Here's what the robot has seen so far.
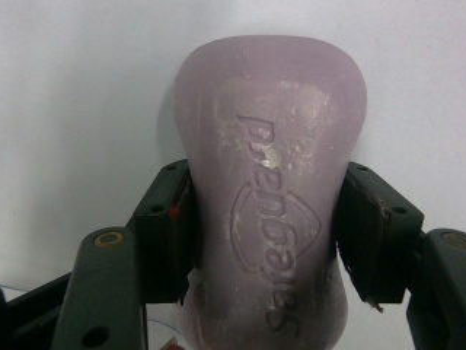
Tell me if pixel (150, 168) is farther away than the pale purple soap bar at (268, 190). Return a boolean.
true
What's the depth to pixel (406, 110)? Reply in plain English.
Measured from the camera, pixel (406, 110) is 10.2 centimeters away.
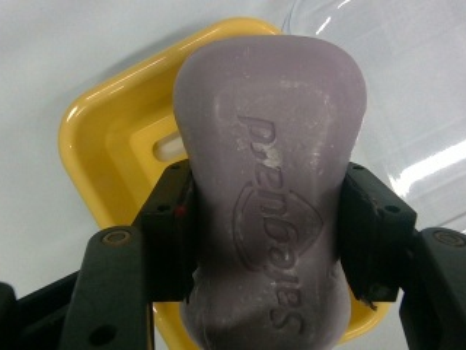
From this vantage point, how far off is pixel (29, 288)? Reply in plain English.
In camera coordinates, pixel (29, 288) has a depth of 16.6 centimeters.
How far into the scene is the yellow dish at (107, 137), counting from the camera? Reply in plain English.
From the look of it, the yellow dish at (107, 137) is 13.1 centimeters from the camera.
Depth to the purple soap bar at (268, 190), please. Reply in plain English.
The range from the camera to the purple soap bar at (268, 190) is 7.0 centimeters.
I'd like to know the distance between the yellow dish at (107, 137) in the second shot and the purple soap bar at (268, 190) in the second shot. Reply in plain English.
A straight line from the yellow dish at (107, 137) in the second shot to the purple soap bar at (268, 190) in the second shot would be 8.7 centimeters long.
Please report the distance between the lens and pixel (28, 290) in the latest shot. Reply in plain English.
The camera's distance to pixel (28, 290) in the latest shot comes out to 16.6 centimeters.
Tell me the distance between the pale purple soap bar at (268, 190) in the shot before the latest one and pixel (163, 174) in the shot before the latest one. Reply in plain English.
The distance separating the pale purple soap bar at (268, 190) in the shot before the latest one and pixel (163, 174) in the shot before the latest one is roughly 3.3 centimeters.
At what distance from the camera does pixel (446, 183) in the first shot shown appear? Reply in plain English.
The depth of pixel (446, 183) in the first shot shown is 10.6 centimeters.
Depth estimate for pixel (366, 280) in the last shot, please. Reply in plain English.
Seen from the camera, pixel (366, 280) in the last shot lies at a depth of 7.3 centimeters.
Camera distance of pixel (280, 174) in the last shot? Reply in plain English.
The camera is separated from pixel (280, 174) in the last shot by 6.9 centimeters.
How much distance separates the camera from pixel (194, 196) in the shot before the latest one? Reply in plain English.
From where the picture was taken, pixel (194, 196) in the shot before the latest one is about 8.5 centimeters away.
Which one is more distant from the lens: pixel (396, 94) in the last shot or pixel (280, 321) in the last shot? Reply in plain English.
Checking pixel (396, 94) in the last shot against pixel (280, 321) in the last shot, the farther from the camera turns out to be pixel (396, 94) in the last shot.
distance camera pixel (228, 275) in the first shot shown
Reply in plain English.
Pixel (228, 275) in the first shot shown appears at a camera distance of 7.2 centimeters.
